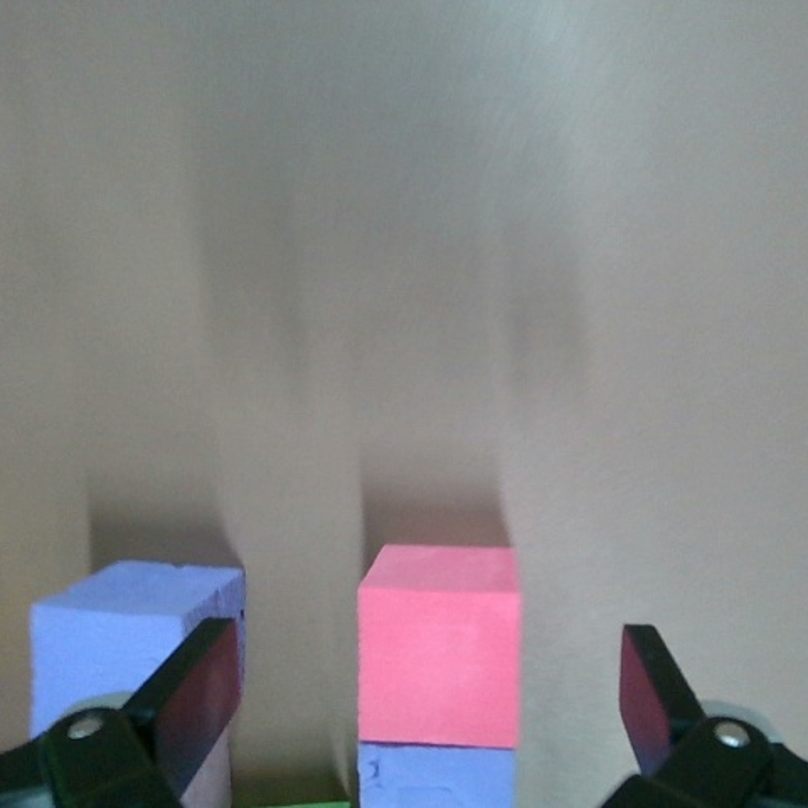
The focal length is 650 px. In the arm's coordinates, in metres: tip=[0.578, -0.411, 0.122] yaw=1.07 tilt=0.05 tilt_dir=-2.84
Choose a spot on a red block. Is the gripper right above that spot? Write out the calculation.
Red block: pixel (438, 606)
Going straight down, the gripper lands at: (459, 532)
Offset right in the picture ≈ -0.004 m
Offset up in the picture ≈ -0.012 m
Picture right, in the arm's axes = (cos(yaw), sin(yaw)) = (cos(1.07), sin(1.07)) = (0.480, 0.877)
Picture up, in the arm's axes = (-sin(yaw), cos(yaw)) = (-0.877, 0.480)
Move = offset right × picture right + offset up × picture up = -0.004 × (0.480, 0.877) + (-0.012) × (-0.877, 0.480) = (0.009, -0.009) m
New position = tip + move = (0.578, -0.411) + (0.009, -0.009) = (0.587, -0.420) m
Length of the move = √(0.009² + (-0.009)²) = 0.013 m
Lined up (within 0.02 m)? 0.013 < 0.02, so yes
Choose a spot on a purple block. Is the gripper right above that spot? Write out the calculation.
Purple block: pixel (105, 632)
Going straight down, the gripper lands at: (459, 532)
Offset right in the picture ≈ -0.130 m
Offset up in the picture ≈ -0.023 m
Picture right, in the arm's axes = (cos(yaw), sin(yaw)) = (cos(1.07), sin(1.07)) = (0.480, 0.877)
Picture up, in the arm's axes = (-sin(yaw), cos(yaw)) = (-0.877, 0.480)
Move = offset right × picture right + offset up × picture up = -0.130 × (0.480, 0.877) + (-0.023) × (-0.877, 0.480) = (-0.042, -0.125) m
New position = tip + move = (0.578, -0.411) + (-0.042, -0.125) = (0.536, -0.536) m
Length of the move = √((-0.042)² + (-0.125)²) = 0.132 m
Lined up (within 0.02 m)? 0.132 ≥ 0.02, so no
